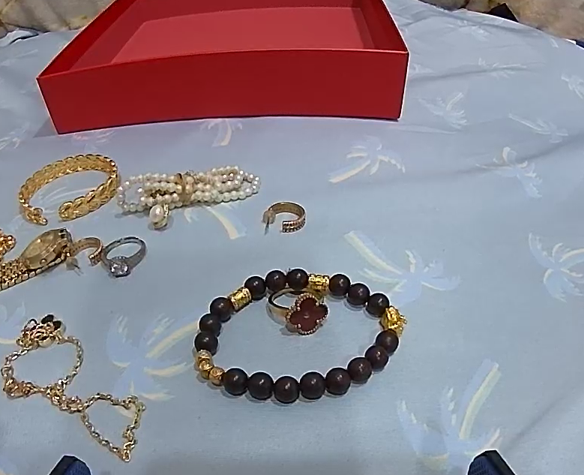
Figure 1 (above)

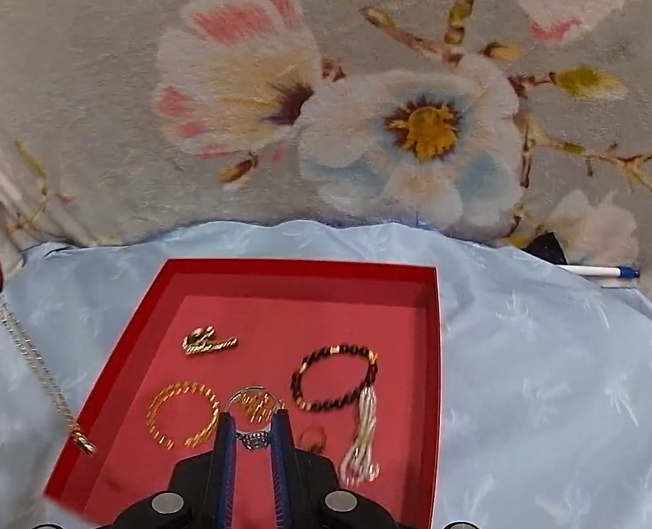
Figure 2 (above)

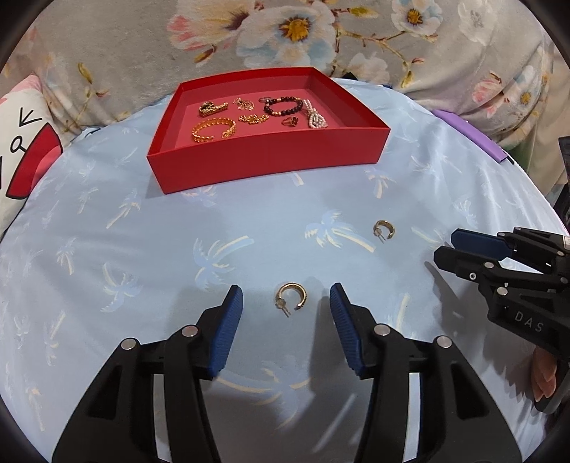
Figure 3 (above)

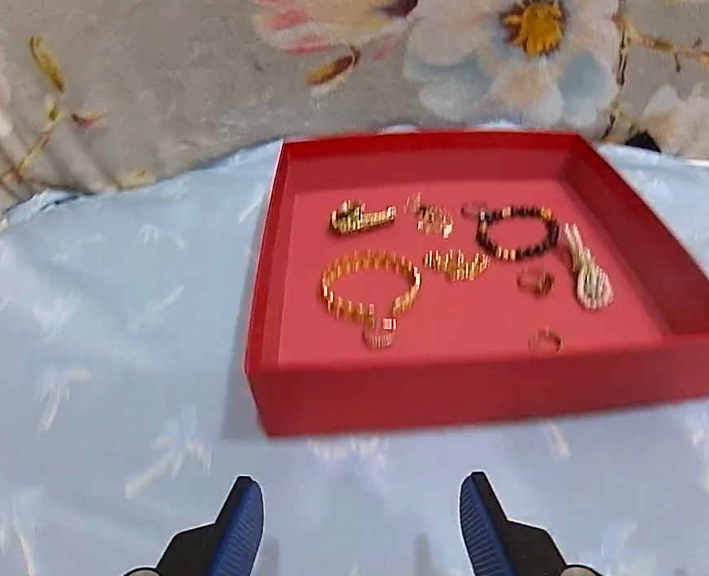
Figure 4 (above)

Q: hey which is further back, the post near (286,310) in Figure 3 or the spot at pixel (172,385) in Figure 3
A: the post near (286,310) in Figure 3
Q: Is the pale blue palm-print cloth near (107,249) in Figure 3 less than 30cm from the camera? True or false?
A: true
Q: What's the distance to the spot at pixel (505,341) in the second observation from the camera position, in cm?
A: 31.1cm
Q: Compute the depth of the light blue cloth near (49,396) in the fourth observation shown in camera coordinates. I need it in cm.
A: 24.6cm
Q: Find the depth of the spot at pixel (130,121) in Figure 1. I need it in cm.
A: 29.4cm
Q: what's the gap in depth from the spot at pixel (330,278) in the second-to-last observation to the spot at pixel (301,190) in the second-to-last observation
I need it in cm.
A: 5.8cm
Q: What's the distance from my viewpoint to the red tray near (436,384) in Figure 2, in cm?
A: 23.9cm
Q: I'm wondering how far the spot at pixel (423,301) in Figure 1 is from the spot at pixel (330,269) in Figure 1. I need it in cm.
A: 3.9cm
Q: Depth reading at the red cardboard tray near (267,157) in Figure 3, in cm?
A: 19.3cm
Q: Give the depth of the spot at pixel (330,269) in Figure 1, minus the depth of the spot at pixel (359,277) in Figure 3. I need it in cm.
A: 4.7cm
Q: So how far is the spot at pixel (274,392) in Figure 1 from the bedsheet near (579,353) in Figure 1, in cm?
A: 11.9cm
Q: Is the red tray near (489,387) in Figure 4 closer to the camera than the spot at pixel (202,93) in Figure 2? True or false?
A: true
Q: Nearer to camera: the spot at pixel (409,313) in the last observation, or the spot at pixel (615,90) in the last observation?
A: the spot at pixel (409,313) in the last observation
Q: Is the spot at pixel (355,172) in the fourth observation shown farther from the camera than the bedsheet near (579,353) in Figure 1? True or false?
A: true
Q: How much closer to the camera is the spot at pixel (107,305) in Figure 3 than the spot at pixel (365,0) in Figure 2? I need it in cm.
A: 15.3cm
